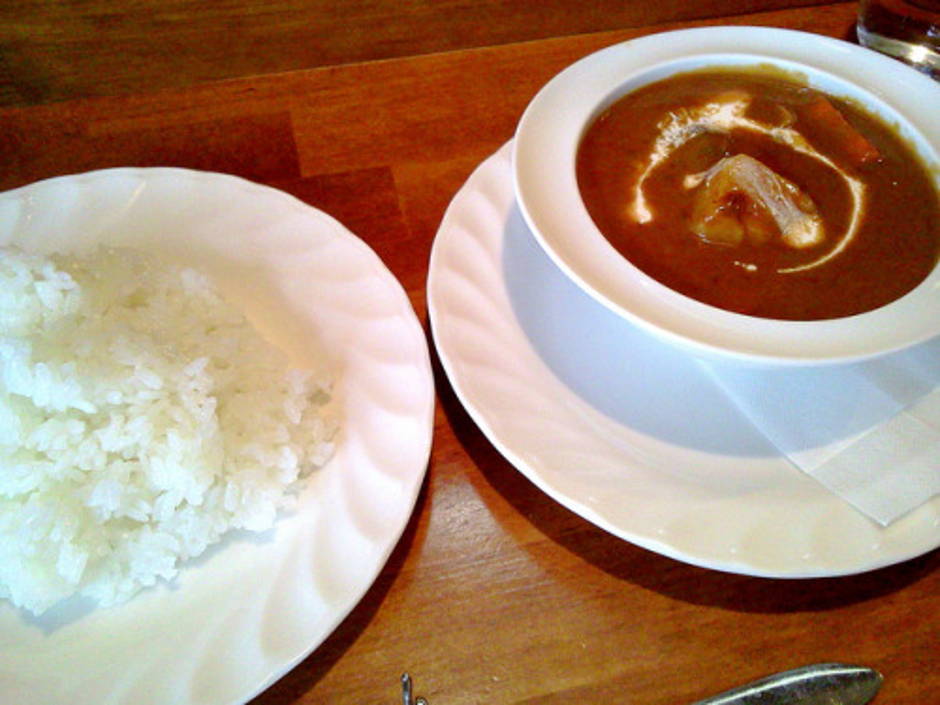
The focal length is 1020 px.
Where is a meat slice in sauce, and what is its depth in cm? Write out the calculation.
Position in the image: (752, 205)
Opposite edges: (687, 185), (822, 224)
Size in pixels = sqrt((822 - 687)^2 + (224 - 185)^2) = 141 px
Real size: about 5.0 cm
Distance = focal length * real size / size in pixels = 1020 * 5.0 / 141 = 36.2 cm
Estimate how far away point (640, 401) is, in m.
0.36
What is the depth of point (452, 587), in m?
0.33
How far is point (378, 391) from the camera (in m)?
0.36
